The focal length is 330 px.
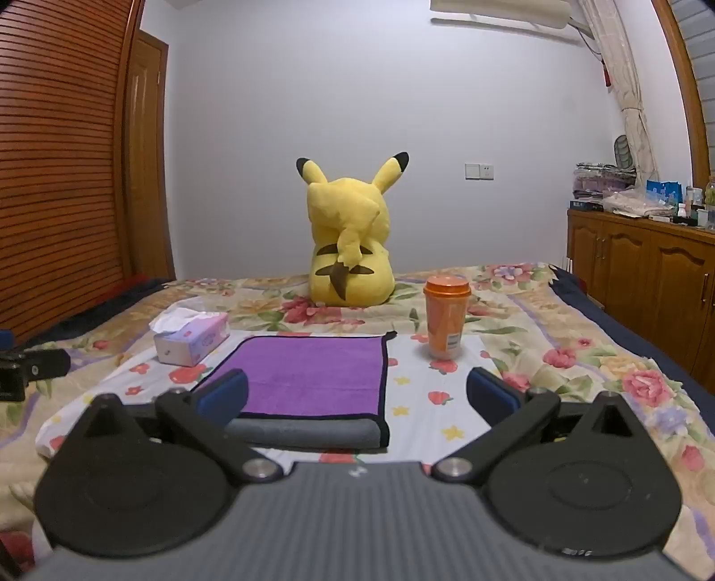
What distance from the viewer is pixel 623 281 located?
1.199m

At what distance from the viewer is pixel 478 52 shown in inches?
59.54

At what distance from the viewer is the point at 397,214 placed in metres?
1.842

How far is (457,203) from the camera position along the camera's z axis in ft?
5.877

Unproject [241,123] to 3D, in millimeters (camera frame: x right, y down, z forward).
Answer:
(-731, -1046, 1743)

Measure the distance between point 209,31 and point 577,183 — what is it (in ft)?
8.549

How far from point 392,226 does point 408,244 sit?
13.9 cm

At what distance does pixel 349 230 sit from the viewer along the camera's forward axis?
0.833m

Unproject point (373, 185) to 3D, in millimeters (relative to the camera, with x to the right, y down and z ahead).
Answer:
(38, -319, 943)

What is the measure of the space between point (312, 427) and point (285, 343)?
0.963ft

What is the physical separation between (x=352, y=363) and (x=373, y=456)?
0.230 metres

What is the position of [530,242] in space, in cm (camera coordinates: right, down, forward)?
(103.1, -31.4, 180.6)

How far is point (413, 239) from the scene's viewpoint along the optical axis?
6.155 ft

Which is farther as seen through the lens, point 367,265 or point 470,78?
point 470,78

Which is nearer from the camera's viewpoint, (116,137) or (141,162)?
(116,137)

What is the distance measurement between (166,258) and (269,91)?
1.263 meters

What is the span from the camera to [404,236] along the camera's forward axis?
1.874 metres

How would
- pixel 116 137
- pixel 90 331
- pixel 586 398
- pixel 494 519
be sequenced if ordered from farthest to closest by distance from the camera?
pixel 116 137
pixel 90 331
pixel 586 398
pixel 494 519

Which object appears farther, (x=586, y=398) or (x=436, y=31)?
(x=436, y=31)

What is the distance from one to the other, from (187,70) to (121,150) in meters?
1.321

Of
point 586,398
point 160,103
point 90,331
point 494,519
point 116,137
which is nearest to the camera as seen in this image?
point 494,519

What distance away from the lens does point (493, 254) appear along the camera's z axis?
6.085 feet

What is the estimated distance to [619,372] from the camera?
1.513ft
